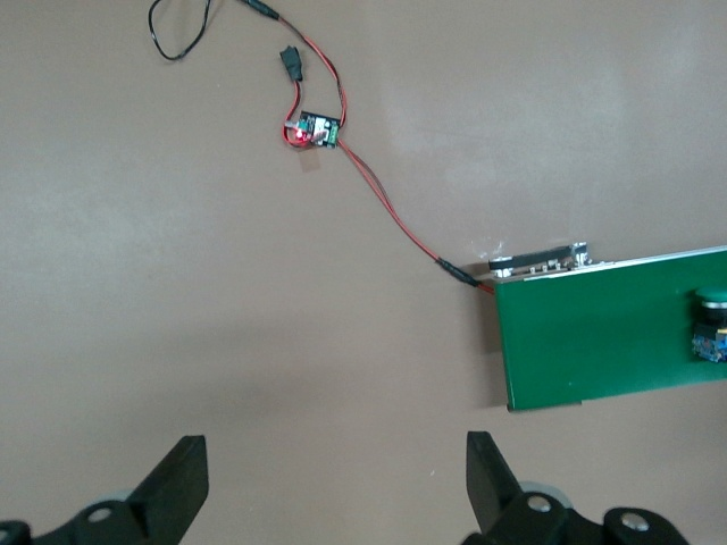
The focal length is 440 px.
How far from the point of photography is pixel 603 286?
0.48 m

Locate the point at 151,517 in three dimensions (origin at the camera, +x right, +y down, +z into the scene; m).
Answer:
(-0.056, 0.062, 0.113)

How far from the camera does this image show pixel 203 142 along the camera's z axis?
543 mm

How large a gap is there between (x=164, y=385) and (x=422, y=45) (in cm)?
54.0

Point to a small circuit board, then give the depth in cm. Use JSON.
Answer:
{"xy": [312, 131], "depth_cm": 53.1}

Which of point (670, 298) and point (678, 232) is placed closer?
point (670, 298)

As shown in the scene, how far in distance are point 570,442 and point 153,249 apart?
598 millimetres

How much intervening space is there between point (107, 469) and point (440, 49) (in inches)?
27.37

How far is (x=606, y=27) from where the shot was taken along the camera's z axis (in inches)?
20.61

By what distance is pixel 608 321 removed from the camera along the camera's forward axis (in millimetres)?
490

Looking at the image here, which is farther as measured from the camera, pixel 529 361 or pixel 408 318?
pixel 408 318

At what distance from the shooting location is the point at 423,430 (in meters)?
0.58

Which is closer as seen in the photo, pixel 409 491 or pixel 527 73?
pixel 527 73

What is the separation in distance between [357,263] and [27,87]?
459 millimetres

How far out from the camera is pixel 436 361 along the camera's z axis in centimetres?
56.9

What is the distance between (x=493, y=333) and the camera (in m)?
0.56

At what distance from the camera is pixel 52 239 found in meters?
0.56

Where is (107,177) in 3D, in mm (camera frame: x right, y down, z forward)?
(-326, -125, 548)
